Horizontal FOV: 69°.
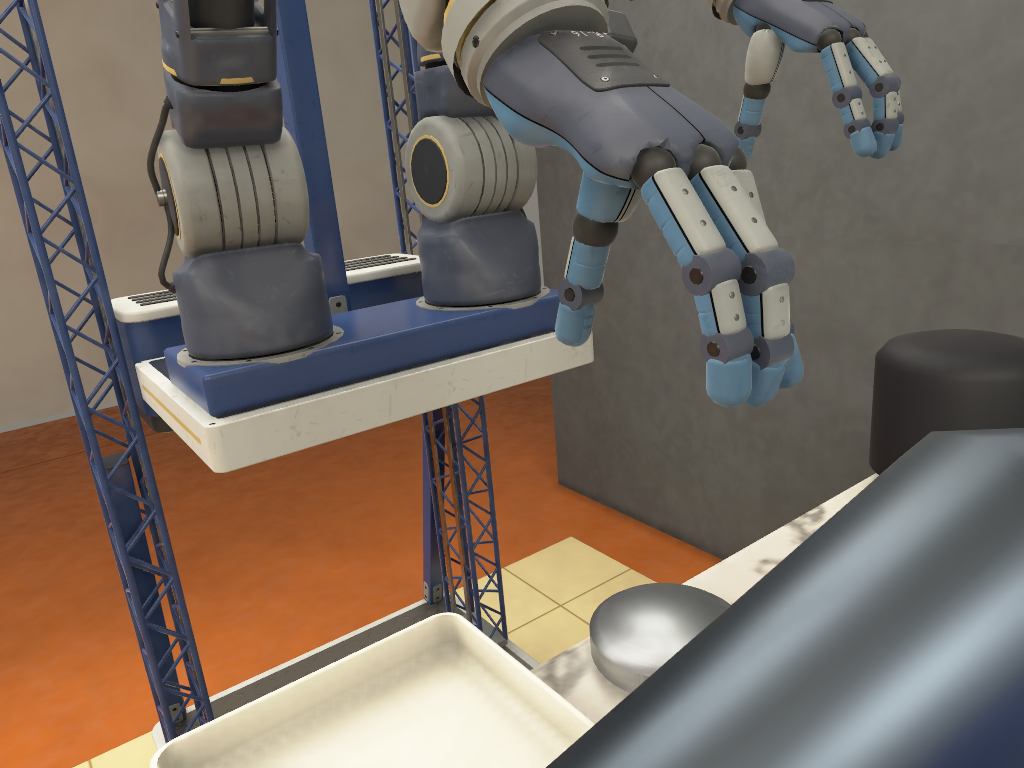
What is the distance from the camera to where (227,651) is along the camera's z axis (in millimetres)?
1761

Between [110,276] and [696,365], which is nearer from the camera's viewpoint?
[696,365]

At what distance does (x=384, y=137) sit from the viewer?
4.53m

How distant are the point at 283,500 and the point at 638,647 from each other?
2.41m

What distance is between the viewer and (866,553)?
71 millimetres

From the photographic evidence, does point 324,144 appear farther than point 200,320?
Yes

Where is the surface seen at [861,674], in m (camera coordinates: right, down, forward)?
(0.030, 0.025, 0.065)

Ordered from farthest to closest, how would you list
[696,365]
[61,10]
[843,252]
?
[61,10]
[696,365]
[843,252]

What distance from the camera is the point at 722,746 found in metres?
0.07

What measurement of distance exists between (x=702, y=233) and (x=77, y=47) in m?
4.23

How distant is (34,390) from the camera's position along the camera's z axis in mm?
3697

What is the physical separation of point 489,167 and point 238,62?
0.28 m

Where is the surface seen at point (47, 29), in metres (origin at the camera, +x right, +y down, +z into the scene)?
(-2.159, -1.648, 3.453)

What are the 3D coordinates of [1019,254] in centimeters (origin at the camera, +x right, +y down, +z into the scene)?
(84.3, -21.5, 123.5)

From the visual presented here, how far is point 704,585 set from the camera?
37.4 cm

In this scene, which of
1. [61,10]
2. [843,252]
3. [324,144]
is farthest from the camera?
[61,10]

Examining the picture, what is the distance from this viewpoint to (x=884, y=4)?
1310mm

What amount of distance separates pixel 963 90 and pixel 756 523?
3.394ft

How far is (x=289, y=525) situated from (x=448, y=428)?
1.32 meters

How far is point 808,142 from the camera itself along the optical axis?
1486 millimetres

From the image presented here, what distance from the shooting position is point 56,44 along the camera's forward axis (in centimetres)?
348.4

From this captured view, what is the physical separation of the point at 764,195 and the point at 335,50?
3.43 m

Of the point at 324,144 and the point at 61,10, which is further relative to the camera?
the point at 61,10
